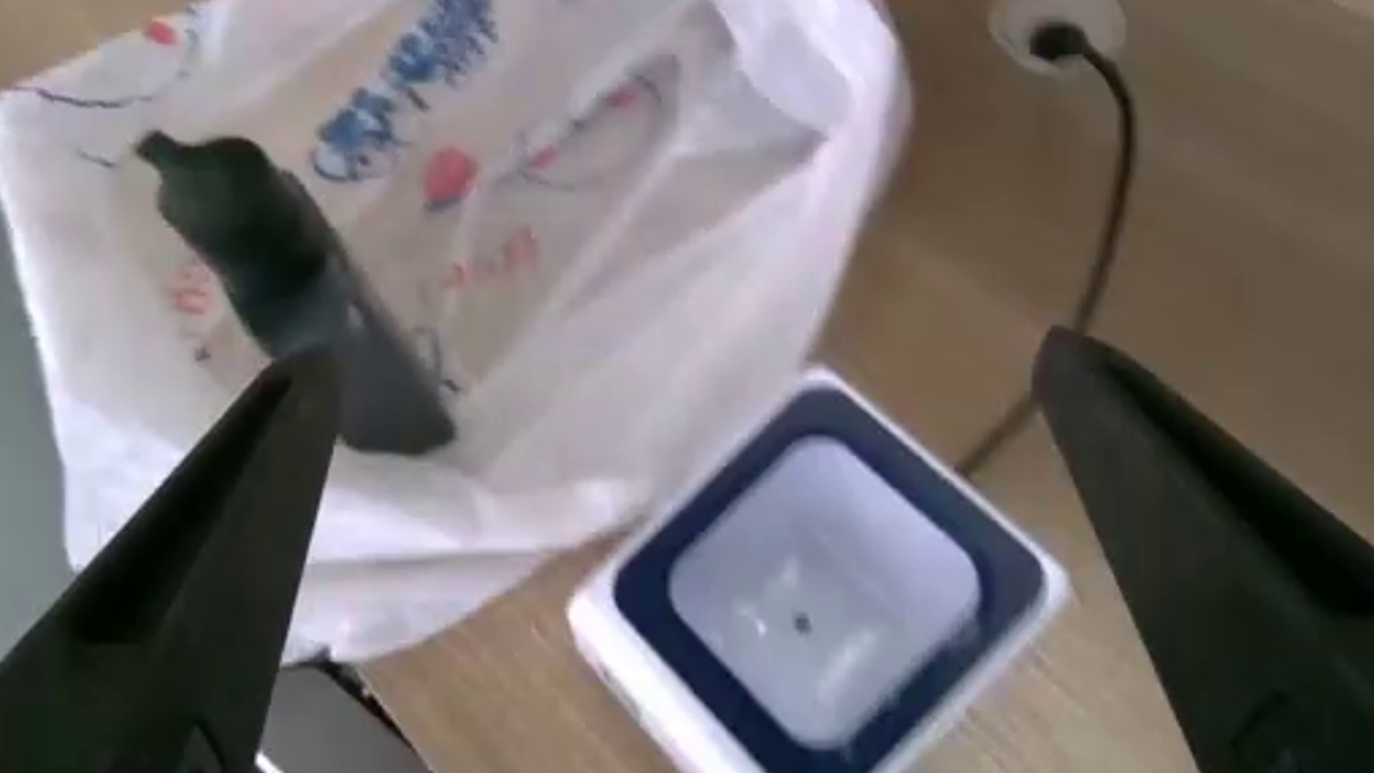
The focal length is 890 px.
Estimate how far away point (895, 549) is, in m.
0.23
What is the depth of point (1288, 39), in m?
0.37
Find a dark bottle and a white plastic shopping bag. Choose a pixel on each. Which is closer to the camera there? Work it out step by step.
Dark bottle: at (242, 210), depth ≈ 23.4 cm
White plastic shopping bag: at (578, 109), depth ≈ 38.4 cm
Compare the depths: 23.4 < 38.4
Answer: dark bottle
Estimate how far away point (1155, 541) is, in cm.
9.4
